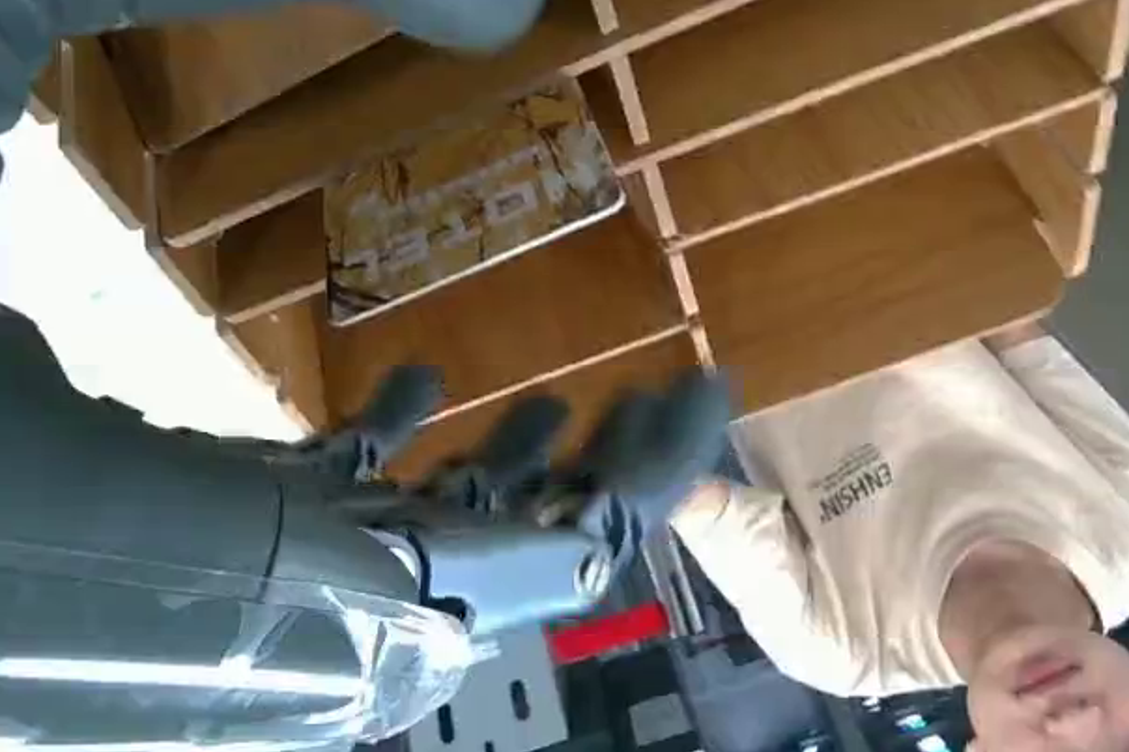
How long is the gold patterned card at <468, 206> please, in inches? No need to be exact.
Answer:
Approximately 2 inches
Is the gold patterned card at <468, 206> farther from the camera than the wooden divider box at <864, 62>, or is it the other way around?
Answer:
The wooden divider box
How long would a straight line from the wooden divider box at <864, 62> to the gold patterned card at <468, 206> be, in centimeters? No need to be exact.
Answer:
Approximately 9 centimeters
